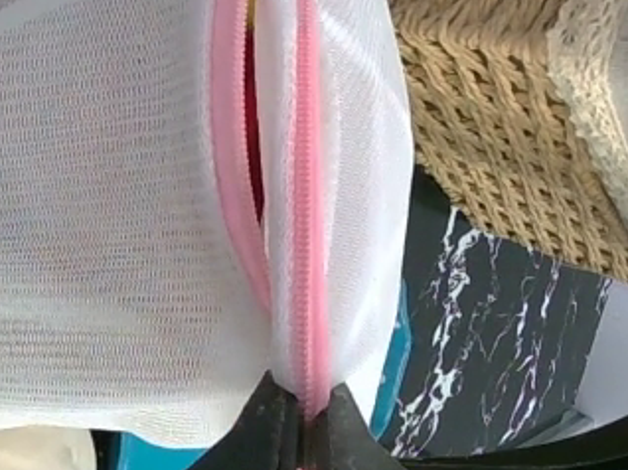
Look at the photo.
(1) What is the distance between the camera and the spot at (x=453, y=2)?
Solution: 26 cm.
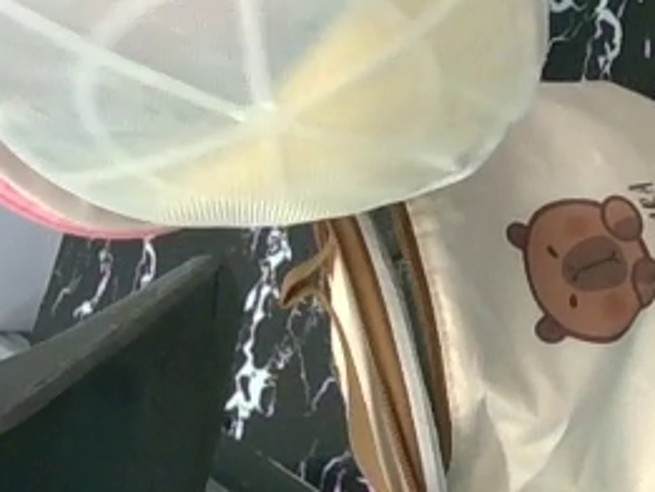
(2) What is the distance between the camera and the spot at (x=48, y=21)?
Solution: 24 cm.
